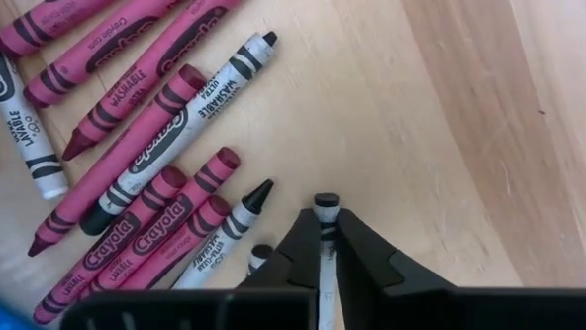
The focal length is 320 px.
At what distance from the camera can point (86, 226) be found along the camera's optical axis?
0.111 meters

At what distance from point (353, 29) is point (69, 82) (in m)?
0.090

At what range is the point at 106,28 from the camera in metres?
0.096

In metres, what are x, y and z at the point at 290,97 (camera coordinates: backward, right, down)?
(-0.102, -0.001, -0.021)

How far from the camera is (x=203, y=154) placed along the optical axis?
0.108 m

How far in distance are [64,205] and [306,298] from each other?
109mm

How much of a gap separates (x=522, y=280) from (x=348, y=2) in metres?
0.112

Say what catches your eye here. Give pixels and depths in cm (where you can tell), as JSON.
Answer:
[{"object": "crayons", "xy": [142, 144], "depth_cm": 10.4}, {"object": "grey crayon", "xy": [325, 269]}]

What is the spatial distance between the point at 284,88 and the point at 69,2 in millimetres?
68

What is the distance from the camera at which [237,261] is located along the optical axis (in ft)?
0.383

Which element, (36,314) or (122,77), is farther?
(36,314)

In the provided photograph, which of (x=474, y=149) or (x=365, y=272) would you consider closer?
(x=365, y=272)

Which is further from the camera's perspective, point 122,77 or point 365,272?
point 122,77

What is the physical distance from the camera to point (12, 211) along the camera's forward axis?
4.66 inches

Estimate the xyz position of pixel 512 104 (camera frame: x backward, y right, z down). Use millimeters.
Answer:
(-98, 69, -19)

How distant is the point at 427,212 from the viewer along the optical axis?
108 mm

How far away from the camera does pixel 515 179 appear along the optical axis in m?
0.103

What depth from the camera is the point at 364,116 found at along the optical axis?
10.2cm
